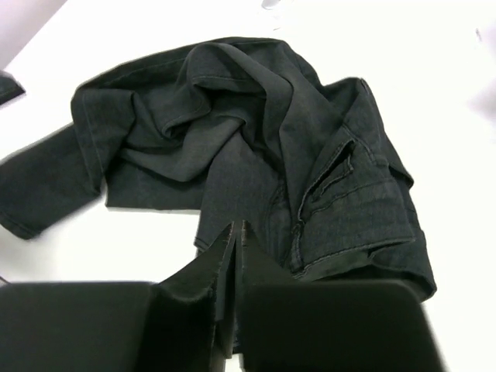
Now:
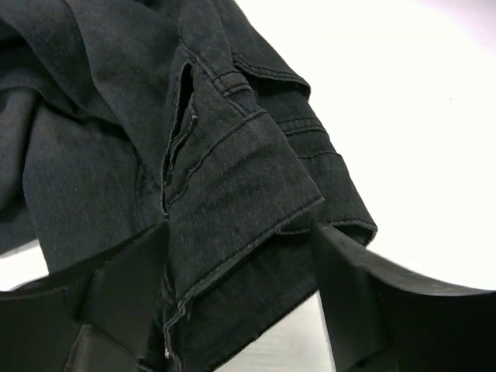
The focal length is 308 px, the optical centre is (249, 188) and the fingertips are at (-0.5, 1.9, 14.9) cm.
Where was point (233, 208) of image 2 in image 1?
[359, 224]
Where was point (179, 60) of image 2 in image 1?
[343, 136]
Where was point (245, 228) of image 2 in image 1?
[364, 236]
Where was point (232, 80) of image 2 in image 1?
[380, 158]
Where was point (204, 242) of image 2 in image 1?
[335, 237]
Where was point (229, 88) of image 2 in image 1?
[377, 161]
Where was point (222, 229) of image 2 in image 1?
[350, 233]
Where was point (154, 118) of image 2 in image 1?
[303, 163]
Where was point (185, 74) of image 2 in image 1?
[347, 145]
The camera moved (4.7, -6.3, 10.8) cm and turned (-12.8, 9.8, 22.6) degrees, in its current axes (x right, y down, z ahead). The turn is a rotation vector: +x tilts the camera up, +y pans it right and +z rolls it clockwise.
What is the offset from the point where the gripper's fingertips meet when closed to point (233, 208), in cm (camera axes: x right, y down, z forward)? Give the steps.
Match in image 1: (359, 224)
Lens distortion: small
Without the rotation = (359, 224) rotated by (12.8, -9.8, -22.6) degrees = (296, 123)
Parallax in y = 123 − 208 = -85 px
Pixels from centre = 123 − 188 = -65 px
Depth = (focal length × move down − pixels from centre × move ahead) / parallax = (308 × (-6.3) − (-65) × 10.8) / (-85) = (-1940.4 − (-702)) / (-85) = -1238.4 / (-85) = 14.6 cm
Right of the camera = (x − centre x) × depth / focal length = (233 − 249) × 14.6 / 308 = -0.8 cm
Down from the camera = (y − centre y) × depth / focal length = (208 − 188) × 14.6 / 308 = 0.9 cm
From the fingertips = (right, down, depth) − fingertips = (-0.8, 0.9, 14.6) − (-0.5, 1.9, 14.9) = (-0.3, -1.0, -0.3) cm
Between the fingers? maybe
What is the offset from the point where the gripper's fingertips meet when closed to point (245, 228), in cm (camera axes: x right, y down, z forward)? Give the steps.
Match in image 1: (364, 236)
Lens distortion: small
Without the rotation = (364, 236) rotated by (12.8, -9.8, -22.6) degrees = (304, 132)
Parallax in y = 132 − 228 = -96 px
Pixels from centre = 132 − 188 = -56 px
Depth = (focal length × move down − pixels from centre × move ahead) / parallax = (308 × (-6.3) − (-56) × 10.8) / (-96) = (-1940.4 − (-604.8)) / (-96) = -1335.6 / (-96) = 13.9 cm
Right of the camera = (x − centre x) × depth / focal length = (245 − 249) × 13.9 / 308 = -0.2 cm
Down from the camera = (y − centre y) × depth / focal length = (228 − 188) × 13.9 / 308 = 1.8 cm
From the fingertips = (right, down, depth) − fingertips = (-0.2, 1.8, 13.9) − (-0.5, 1.9, 14.9) = (0.3, -0.1, -1.0) cm
Between the fingers? yes
